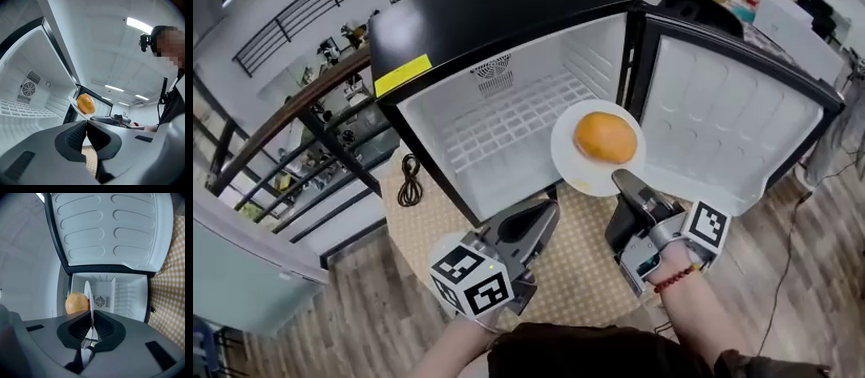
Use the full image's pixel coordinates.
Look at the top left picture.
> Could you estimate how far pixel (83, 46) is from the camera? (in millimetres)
Roughly 1656 mm
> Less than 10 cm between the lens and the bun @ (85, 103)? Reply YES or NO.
NO
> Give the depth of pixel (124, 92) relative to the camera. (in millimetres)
Roughly 4598 mm
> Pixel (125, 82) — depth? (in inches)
Roughly 139.4 in
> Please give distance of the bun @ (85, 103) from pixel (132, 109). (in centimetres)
Roughly 755.6 cm
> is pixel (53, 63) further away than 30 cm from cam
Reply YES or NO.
NO
